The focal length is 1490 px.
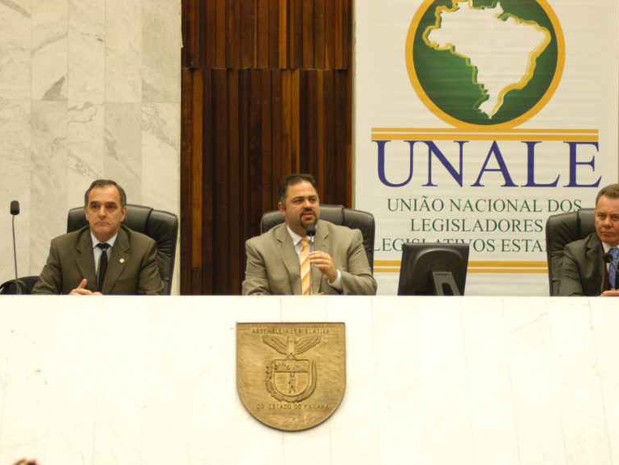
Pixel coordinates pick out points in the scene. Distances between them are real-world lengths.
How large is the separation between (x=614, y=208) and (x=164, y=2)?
4.37 meters

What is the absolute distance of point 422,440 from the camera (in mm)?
4409

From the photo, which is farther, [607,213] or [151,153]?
[151,153]

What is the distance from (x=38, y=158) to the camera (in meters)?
10.2

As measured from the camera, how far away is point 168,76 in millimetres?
10285

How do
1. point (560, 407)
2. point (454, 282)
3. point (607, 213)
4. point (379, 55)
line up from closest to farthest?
point (560, 407) → point (454, 282) → point (607, 213) → point (379, 55)

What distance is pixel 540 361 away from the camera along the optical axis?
4.61m

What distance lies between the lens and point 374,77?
10.0m

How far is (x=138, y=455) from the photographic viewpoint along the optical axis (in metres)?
4.33

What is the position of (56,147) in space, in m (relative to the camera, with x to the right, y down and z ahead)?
(-1.73, -0.58, 10.19)

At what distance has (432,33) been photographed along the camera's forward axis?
33.0 ft

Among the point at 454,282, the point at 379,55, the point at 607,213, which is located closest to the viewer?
the point at 454,282

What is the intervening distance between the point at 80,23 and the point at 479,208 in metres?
2.98

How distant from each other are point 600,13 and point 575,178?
1.12 metres

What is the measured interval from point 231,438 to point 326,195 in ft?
21.0

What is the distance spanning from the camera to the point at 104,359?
4.53m

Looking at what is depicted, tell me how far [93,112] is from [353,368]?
597 centimetres

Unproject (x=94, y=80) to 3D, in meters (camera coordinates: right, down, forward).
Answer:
(-1.47, -1.03, 10.19)

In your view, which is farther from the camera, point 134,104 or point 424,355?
point 134,104

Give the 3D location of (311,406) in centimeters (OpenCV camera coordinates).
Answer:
(1, 52, 448)

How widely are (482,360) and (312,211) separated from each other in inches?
91.4

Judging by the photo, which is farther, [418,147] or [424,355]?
[418,147]

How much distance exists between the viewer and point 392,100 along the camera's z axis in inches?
395
